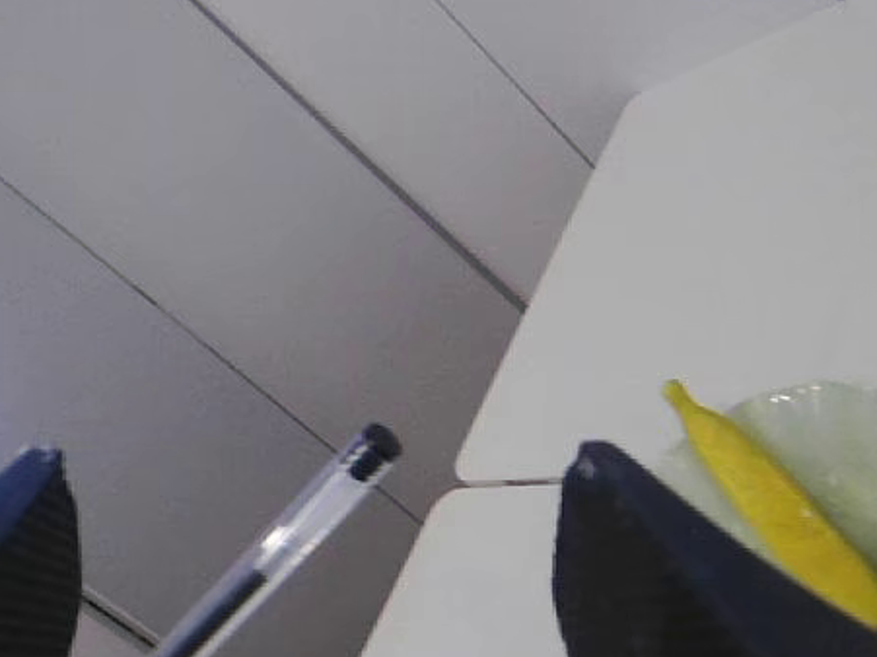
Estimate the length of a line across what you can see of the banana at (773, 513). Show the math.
True span ≈ 4.2 cm
Opposite edges: (753, 532), (802, 488)
Span in pixels = √((802 - 753)² + (532 - 488)²) = 66 px
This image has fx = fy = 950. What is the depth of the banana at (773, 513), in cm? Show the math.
Depth = focal length × true span / span in pixels = 950 × 4.2 / 66 = 60.5 cm
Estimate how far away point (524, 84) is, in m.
1.399
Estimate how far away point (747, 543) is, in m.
0.645
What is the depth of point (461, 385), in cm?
176.9
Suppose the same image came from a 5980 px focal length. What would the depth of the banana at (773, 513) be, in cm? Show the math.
Depth = focal length × true span / span in pixels = 5980 × 4.2 / 66 = 380.5 cm
